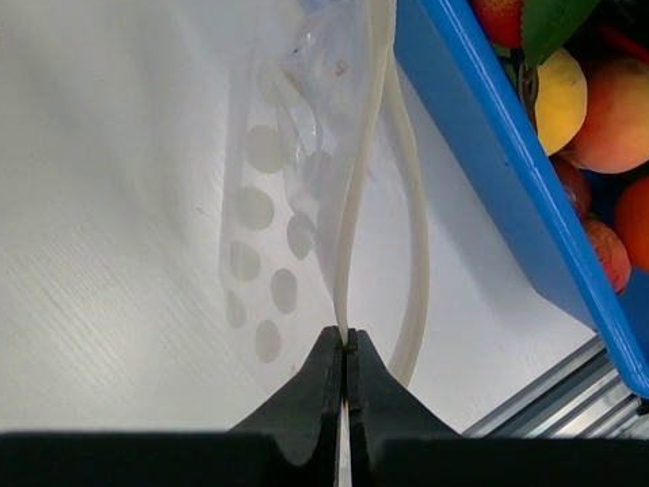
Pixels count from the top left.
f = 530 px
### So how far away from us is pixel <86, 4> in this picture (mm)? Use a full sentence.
Along the camera's viewing axis, pixel <86, 4> is 292 millimeters out.

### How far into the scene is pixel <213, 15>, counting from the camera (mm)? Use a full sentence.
Judging by eye, pixel <213, 15> is 311 millimeters from the camera.

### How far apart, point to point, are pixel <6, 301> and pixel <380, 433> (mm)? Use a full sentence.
The estimated distance from pixel <380, 433> to pixel <6, 301> is 299 millimeters.

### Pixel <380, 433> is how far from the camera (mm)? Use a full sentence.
Judging by eye, pixel <380, 433> is 75 millimeters from the camera.

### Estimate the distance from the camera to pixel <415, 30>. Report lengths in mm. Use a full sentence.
The scene depth at pixel <415, 30> is 285 millimeters.

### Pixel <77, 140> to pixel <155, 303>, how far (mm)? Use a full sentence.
A straight line from pixel <77, 140> to pixel <155, 303> would be 103 millimeters long.

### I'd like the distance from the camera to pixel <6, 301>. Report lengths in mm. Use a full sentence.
In camera coordinates, pixel <6, 301> has a depth of 307 millimeters.

